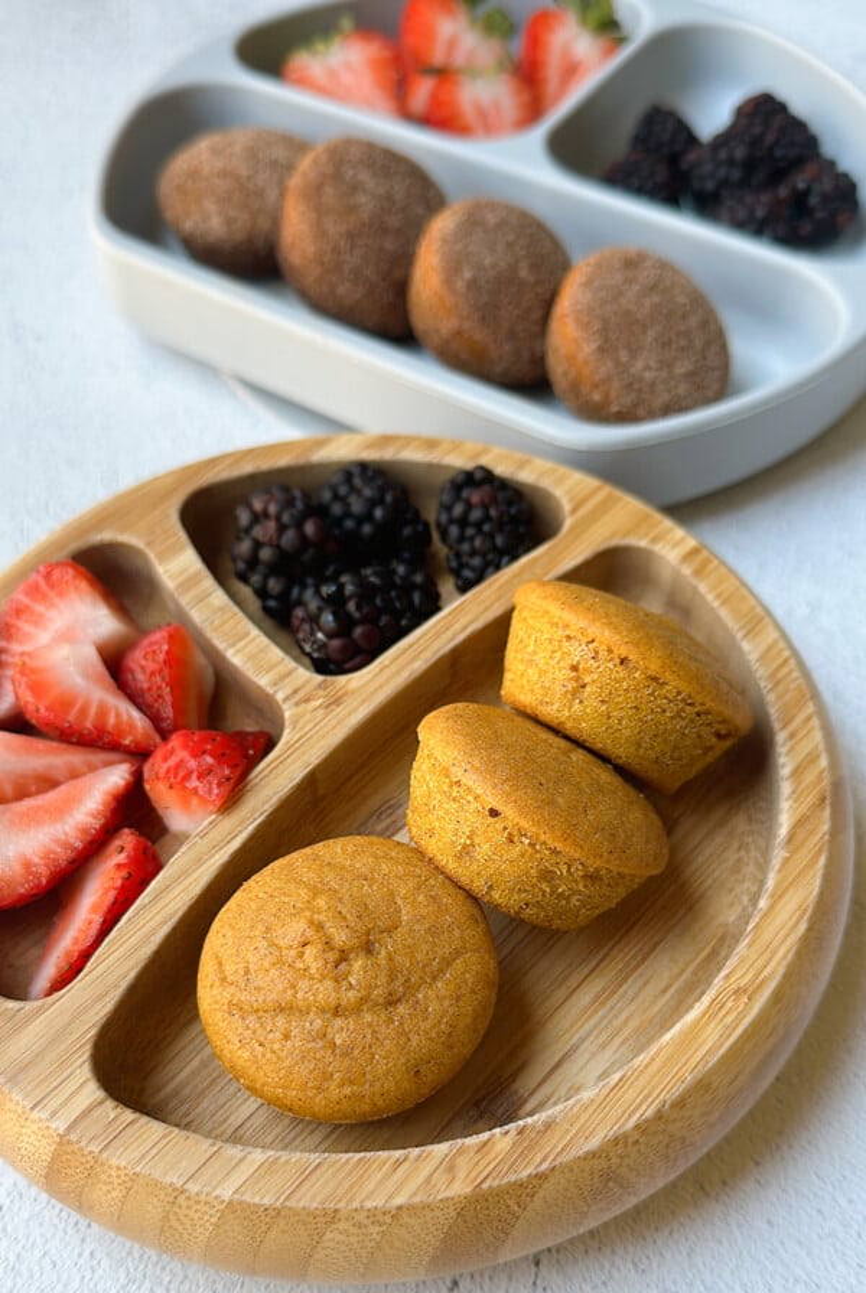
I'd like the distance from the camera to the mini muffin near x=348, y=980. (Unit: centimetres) About 30.3 cm.
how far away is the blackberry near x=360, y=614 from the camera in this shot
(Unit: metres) It's about 0.360 m away.
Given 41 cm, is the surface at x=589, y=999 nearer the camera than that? Yes.
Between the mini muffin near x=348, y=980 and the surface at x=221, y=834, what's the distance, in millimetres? It comes to 42 mm.
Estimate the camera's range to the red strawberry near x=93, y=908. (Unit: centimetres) Maybe 32.7 cm.
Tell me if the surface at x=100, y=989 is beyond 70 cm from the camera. No.
